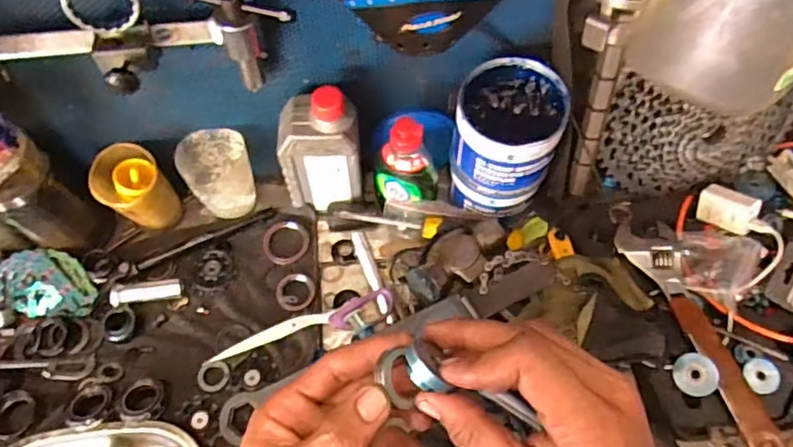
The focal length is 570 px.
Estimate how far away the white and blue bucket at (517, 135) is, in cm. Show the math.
Edge pixels: (509, 56), (509, 213)
Actual span ≈ 16.0 cm
Apparent span = 213 - 56 = 157 px
Distance = focal length · actual span / apparent span = 570 · 16.0 / 157 = 58.1 cm
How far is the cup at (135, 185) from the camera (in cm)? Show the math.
Edge pixels: (93, 159), (183, 211)
Actual span ≈ 11.2 cm
Apparent span = √((183 - 93)² + (211 - 159)²) = 104 px
Distance = focal length · actual span / apparent span = 570 · 11.2 / 104 = 61.4 cm
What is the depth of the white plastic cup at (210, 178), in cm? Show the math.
Edge pixels: (220, 128), (220, 218)
Actual span ≈ 10.1 cm
Apparent span = 218 - 128 = 90 px
Distance = focal length · actual span / apparent span = 570 · 10.1 / 90 = 64.0 cm
